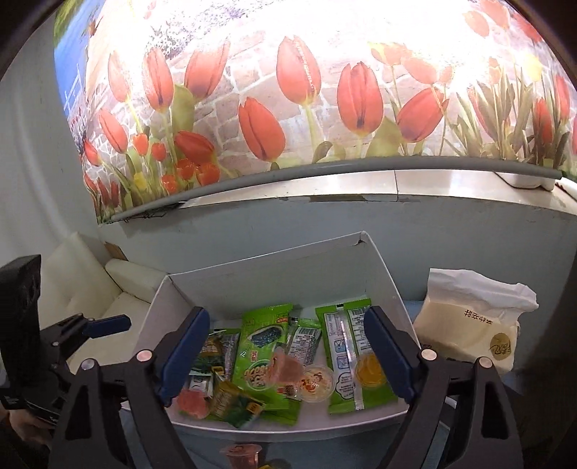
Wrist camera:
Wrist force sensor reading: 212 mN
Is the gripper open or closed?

Open

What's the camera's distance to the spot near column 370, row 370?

Looks like 206 millimeters.

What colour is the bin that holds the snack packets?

White or light grey

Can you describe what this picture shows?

Black gripper fingers reach toward a pale bin of green packets and small jelly cups, with a tulip-patterned panel behind it and a beige packet to the right.

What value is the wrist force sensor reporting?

The wrist force sensor reads 212 mN.

